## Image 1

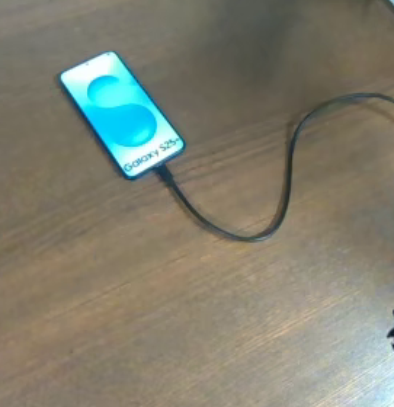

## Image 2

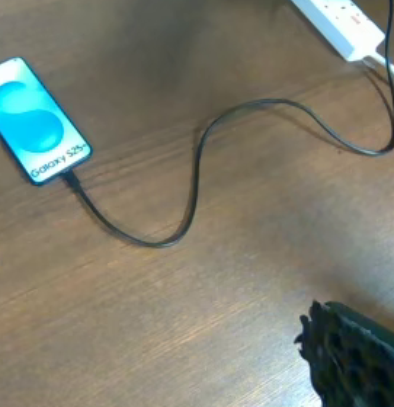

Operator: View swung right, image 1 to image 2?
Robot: yes
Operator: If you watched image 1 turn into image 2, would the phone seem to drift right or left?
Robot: left
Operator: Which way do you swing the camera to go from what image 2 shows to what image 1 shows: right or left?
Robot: left
